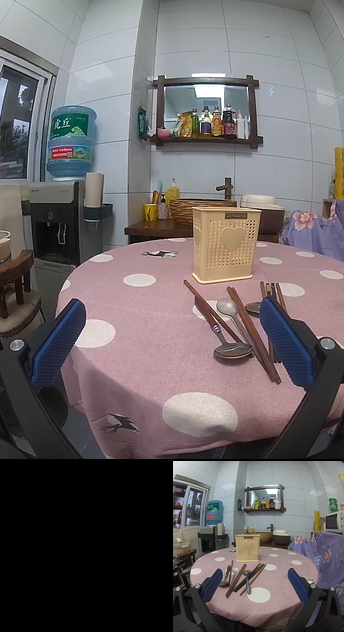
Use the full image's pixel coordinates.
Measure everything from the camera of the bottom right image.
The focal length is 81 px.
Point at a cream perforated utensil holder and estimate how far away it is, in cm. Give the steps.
Pixel: (248, 548)
Opposite edges: (236, 548), (259, 548)
Span in the image = 259 - 236 = 23 px
Real span ≈ 12.8 cm
Depth = focal length * real span / span in the image = 81 * 12.8 / 23 = 45.1 cm
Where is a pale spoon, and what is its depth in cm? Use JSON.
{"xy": [234, 572], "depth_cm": 32.9}
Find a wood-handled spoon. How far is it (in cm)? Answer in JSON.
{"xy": [225, 577], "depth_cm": 29.3}
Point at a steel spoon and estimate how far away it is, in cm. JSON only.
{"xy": [247, 581], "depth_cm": 27.0}
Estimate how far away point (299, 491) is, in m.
1.106
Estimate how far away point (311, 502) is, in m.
1.082
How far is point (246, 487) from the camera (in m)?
1.379
